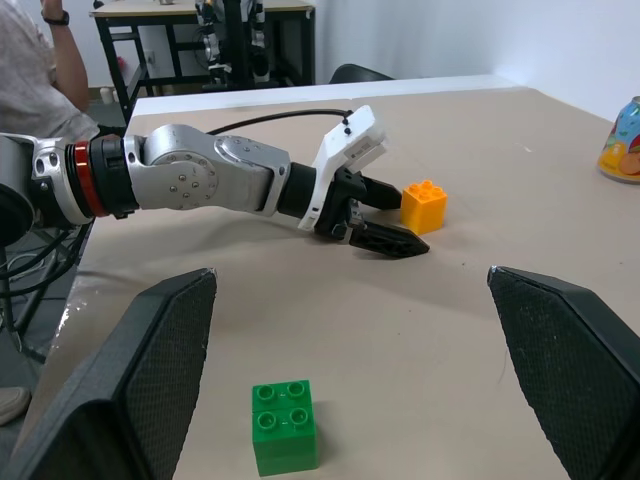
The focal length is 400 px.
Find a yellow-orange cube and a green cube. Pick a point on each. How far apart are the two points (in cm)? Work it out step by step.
Yellow-orange cube: pixel (423, 207), depth: about 36.5 cm
Green cube: pixel (285, 447), depth: about 19.5 cm
Offset in the image plane: about 17.6 cm
Depth offset = 36.5 - 19.5 = 17.0 cm
Straight-line distance = sqrt(offset in the image plane^2 + depth offset^2) = sqrt(17.6^2 + 17.0^2) = 24.5 cm
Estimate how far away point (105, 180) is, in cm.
28.8
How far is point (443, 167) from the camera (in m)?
0.50
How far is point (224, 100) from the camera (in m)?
0.75
